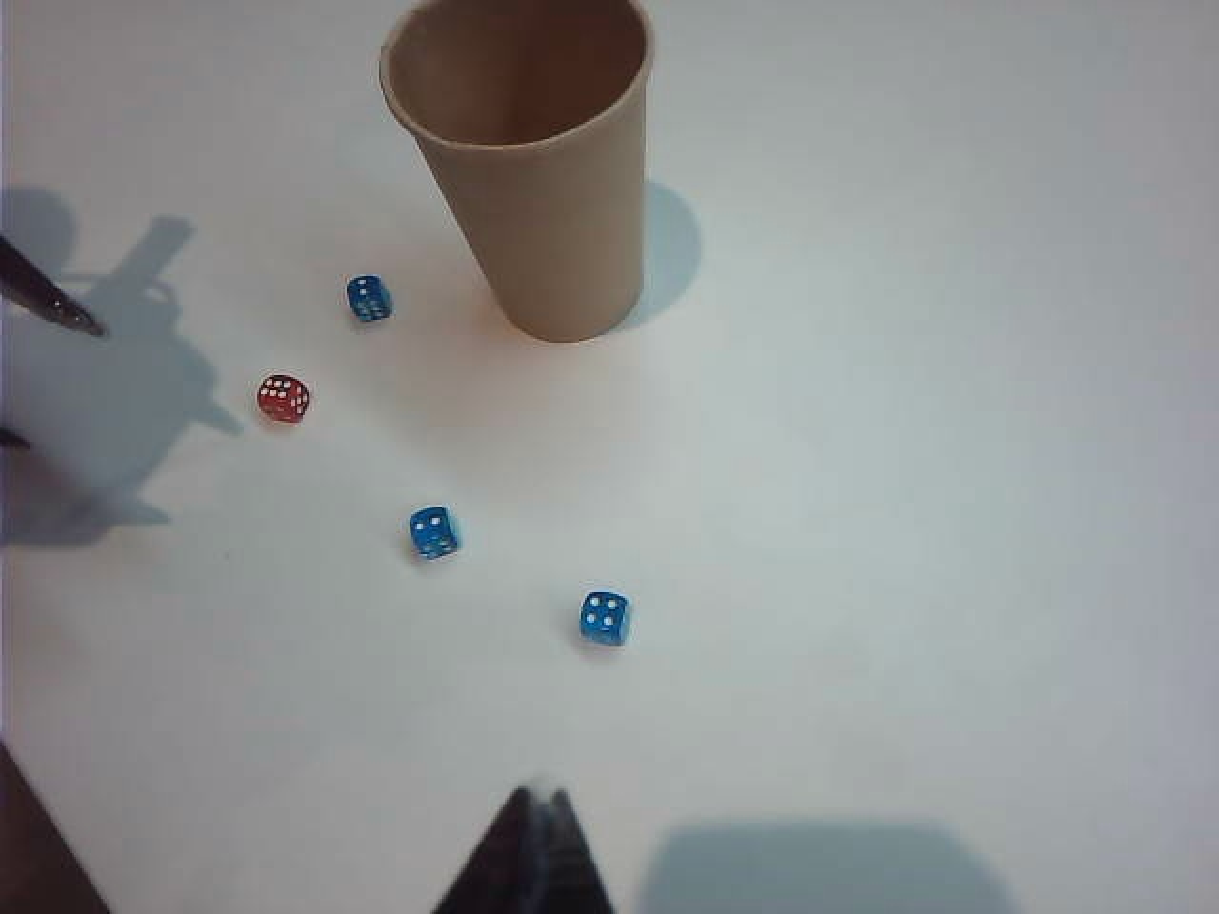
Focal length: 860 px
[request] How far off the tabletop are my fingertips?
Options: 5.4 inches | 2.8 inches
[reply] 5.4 inches
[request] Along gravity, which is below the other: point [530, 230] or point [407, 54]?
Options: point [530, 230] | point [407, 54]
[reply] point [530, 230]
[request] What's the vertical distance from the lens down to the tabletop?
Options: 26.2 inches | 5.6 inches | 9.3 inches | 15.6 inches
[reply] 9.3 inches
